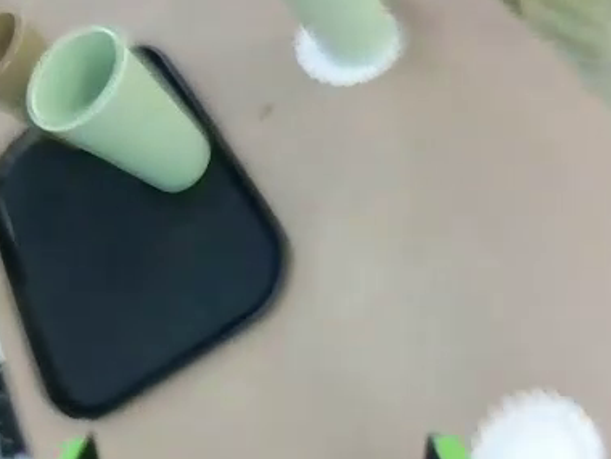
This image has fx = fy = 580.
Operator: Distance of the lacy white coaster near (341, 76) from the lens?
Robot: Roughly 50.6 cm from the viewpoint.
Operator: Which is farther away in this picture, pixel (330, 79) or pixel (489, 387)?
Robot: Pixel (330, 79) is more distant.
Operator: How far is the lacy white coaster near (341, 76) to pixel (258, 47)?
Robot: My estimate is 9.4 cm.
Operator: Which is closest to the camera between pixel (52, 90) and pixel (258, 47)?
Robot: Pixel (52, 90) is closer.
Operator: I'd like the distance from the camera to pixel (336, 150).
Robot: About 48.5 cm.
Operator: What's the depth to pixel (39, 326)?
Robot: It's roughly 51.8 cm from the lens.
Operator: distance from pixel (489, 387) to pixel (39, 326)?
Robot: Roughly 41.1 cm.
